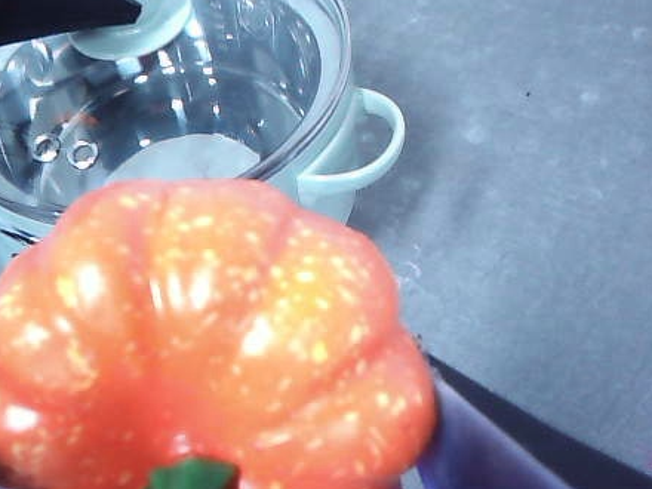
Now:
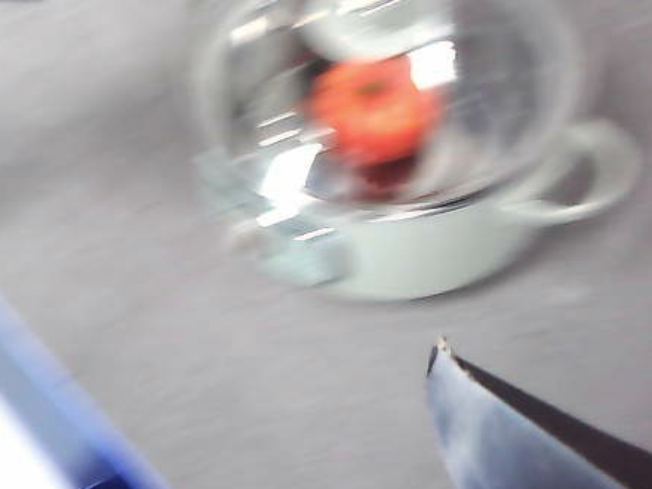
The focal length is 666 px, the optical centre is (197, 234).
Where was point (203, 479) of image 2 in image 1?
out of view
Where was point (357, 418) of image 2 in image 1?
hidden
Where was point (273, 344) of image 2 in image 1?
hidden
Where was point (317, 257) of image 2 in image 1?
hidden
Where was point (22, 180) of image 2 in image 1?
out of view
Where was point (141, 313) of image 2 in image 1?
out of view
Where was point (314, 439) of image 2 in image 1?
out of view
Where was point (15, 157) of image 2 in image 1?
out of view
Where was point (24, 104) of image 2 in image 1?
out of view
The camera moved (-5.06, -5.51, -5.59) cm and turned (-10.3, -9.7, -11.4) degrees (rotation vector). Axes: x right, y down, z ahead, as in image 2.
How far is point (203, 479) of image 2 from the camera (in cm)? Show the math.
Match in image 1: out of view, so can't triangulate
Estimated depth ≈ 45.3 cm
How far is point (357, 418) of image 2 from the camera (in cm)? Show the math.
Match in image 1: hidden, so can't triangulate
Estimated depth ≈ 45.1 cm
